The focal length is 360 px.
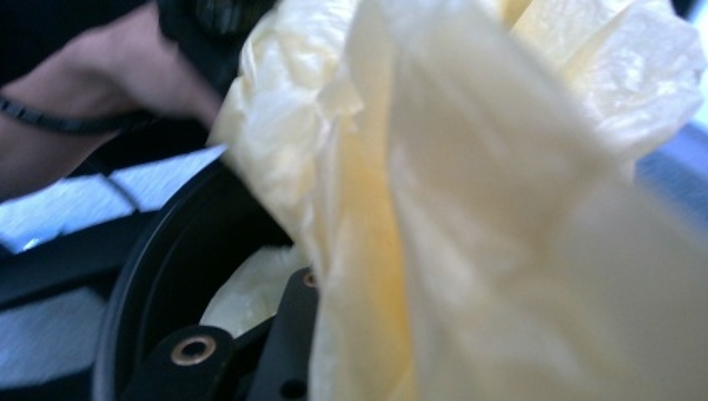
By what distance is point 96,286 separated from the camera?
46.5cm

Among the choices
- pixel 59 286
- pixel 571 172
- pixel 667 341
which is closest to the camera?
pixel 667 341

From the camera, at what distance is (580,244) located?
0.14 metres

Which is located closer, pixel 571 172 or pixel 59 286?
pixel 571 172

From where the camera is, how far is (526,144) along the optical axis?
0.17 meters

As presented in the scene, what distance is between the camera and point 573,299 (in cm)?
13.1

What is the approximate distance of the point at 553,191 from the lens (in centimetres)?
16.1

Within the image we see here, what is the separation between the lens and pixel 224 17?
127mm

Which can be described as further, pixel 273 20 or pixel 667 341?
pixel 273 20

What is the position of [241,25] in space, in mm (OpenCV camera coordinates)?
(-41, -64, 132)

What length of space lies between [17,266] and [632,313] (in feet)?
2.07

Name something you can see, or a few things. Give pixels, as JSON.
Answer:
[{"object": "bag", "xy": [501, 208]}]

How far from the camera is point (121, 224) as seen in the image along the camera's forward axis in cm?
49.8

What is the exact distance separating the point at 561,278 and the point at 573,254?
1.0 centimetres

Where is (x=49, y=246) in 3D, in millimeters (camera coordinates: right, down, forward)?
(-409, 63, 484)

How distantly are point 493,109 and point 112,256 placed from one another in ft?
1.61

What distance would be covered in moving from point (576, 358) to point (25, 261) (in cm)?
61.3

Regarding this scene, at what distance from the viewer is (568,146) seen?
16.5 centimetres
